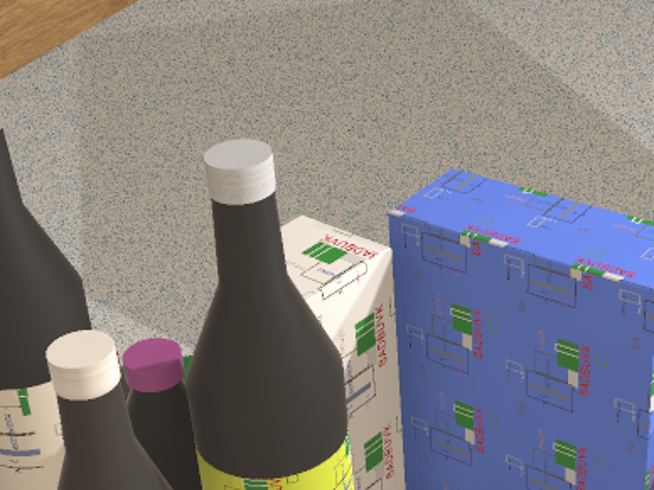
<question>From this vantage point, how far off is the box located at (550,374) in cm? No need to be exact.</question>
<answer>70 cm.</answer>
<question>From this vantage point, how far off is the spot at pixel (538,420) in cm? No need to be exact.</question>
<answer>72 cm.</answer>
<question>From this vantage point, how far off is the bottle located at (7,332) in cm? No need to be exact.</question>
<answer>69 cm.</answer>
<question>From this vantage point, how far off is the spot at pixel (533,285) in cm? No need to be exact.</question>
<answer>68 cm.</answer>
